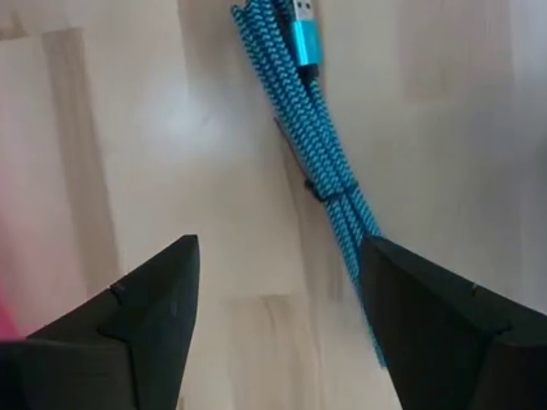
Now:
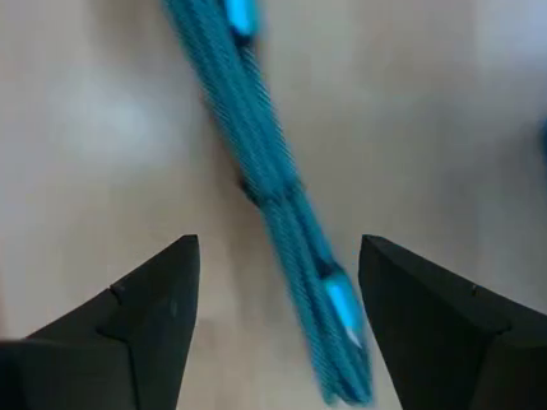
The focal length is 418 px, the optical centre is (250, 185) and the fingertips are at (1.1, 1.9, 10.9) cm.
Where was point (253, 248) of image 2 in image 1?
[318, 237]
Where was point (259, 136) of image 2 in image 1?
[320, 146]
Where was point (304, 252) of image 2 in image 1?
[359, 241]
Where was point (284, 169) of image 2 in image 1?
[342, 172]
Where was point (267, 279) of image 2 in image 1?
[329, 264]
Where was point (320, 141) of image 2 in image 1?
[377, 148]
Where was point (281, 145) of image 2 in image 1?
[338, 152]
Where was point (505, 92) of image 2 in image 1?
[541, 99]
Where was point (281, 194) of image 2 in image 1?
[339, 192]
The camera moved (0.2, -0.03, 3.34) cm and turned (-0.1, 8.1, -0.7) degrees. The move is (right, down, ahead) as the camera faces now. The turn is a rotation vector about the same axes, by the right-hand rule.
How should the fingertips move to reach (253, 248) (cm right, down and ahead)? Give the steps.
Match in image 1: (318, 237)
Lens distortion: small
Corrected for the turn = (318, 237) rotated by (0.1, -8.1, 0.7) degrees = (258, 236)
Disparity in y = 236 - 248 = -12 px
Pixels from centre = 236 - 185 = 51 px
Depth = (focal length * move down - pixels from centre * move ahead) / disparity = (418 * (-0.03) - 51 * 3.34) / (-12) = (-12.54 - 170.34) / (-12) = -182.88 / (-12) = 15.2 cm
Right of the camera = (x - centre x) * depth / focal length = (253 - 250) * 15.2 / 418 = 0.1 cm
Down from the camera = (y - centre y) * depth / focal length = (248 - 185) * 15.2 / 418 = 2.3 cm
From the fingertips = (right, down, depth) - fingertips = (0.1, 2.3, 15.2) - (1.1, 1.9, 10.9) = (-1.0, 0.4, 4.3) cm
Would the fingertips close on that exact spot? no
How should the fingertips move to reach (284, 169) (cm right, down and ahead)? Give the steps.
Match in image 1: (342, 172)
Lens distortion: small
Corrected for the turn = (342, 172) rotated by (0.1, -8.1, 0.7) degrees = (282, 172)
Disparity in y = 172 - 169 = 3 px, too small to triangulate
Estimated depth ≈ 13.5 cm
Right of the camera = (x - centre x) * depth / focal length = (284 - 250) * 13.5 / 418 = 1.1 cm
Down from the camera = (y - centre y) * depth / focal length = (169 - 185) * 13.5 / 418 = -0.5 cm
From the fingertips = (right, down, depth) - fingertips = (1.1, -0.5, 13.5) - (1.1, 1.9, 10.9) = (0.0, -2.4, 2.6) cm
Would the fingertips close on that exact spot? no
